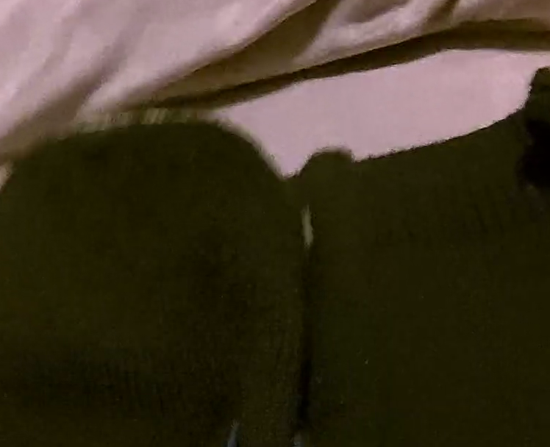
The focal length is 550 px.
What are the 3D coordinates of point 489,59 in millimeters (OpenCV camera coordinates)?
(144, -115, 341)

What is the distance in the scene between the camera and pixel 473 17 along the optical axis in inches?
13.82

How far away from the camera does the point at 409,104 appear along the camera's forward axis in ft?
1.06

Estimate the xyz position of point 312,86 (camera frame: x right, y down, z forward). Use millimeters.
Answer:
(26, -95, 370)

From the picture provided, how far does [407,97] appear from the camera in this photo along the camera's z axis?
0.33 meters

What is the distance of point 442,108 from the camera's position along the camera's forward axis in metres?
0.31

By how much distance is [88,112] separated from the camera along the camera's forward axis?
39.9 centimetres

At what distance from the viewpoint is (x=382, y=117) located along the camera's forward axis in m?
0.32

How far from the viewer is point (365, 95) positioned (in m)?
0.34

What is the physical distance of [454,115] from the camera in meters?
0.30

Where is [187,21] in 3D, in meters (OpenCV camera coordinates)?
(-0.063, -0.150, 0.379)

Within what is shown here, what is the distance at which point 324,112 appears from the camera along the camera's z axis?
13.37 inches
